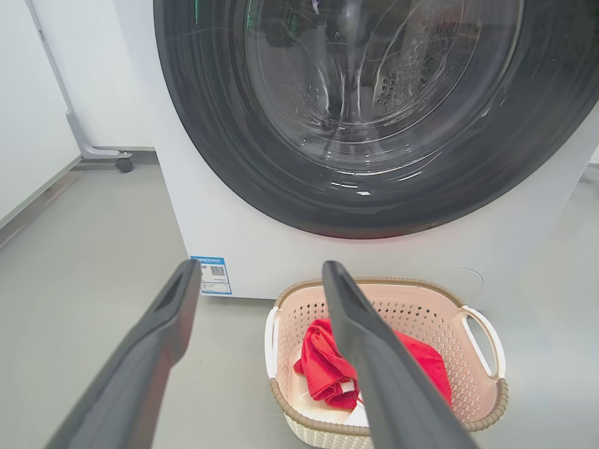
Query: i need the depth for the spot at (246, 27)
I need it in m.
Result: 0.357 m
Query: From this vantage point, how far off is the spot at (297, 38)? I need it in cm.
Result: 37.4 cm
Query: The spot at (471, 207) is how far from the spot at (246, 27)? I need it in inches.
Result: 13.8 in
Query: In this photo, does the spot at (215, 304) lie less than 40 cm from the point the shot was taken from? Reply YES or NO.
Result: NO
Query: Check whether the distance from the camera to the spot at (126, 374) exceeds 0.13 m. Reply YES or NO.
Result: NO
